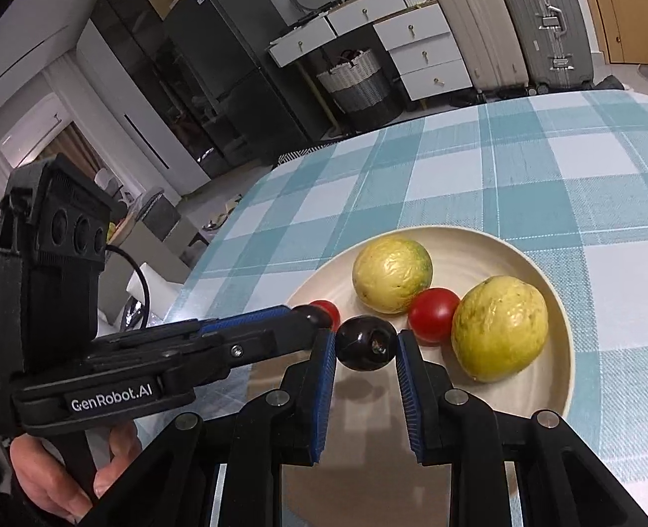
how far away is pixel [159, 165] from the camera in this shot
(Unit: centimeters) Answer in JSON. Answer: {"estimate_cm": 340}
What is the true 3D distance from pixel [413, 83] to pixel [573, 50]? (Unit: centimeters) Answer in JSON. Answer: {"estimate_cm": 106}
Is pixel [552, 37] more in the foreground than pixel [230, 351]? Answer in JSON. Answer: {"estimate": false}
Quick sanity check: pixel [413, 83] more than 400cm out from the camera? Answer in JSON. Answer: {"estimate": false}
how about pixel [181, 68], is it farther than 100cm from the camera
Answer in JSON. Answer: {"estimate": true}
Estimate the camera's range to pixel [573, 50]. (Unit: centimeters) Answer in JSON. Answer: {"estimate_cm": 93}
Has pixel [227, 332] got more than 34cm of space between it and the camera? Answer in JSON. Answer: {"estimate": false}
